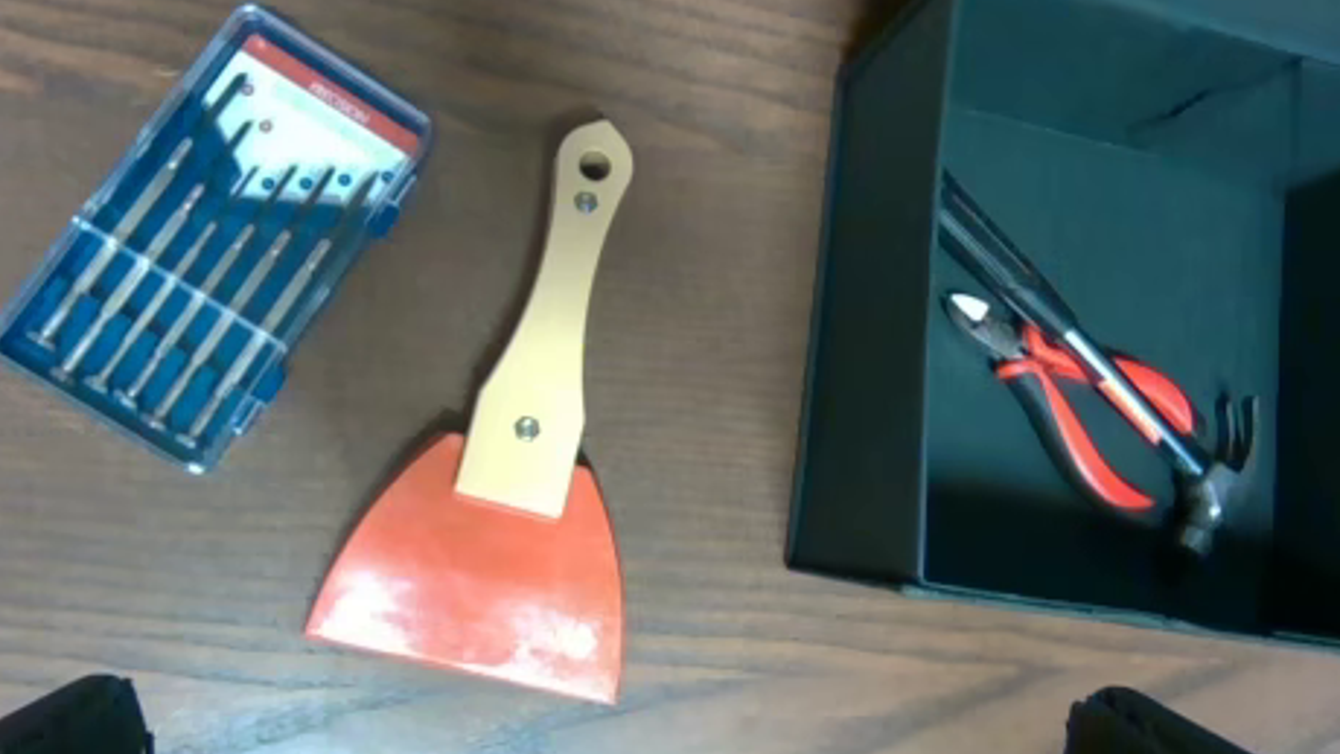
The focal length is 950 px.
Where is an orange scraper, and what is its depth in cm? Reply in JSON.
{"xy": [476, 572], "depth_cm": 28.7}
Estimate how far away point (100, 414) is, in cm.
27.2
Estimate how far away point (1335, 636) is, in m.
0.326
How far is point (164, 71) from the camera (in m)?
0.297
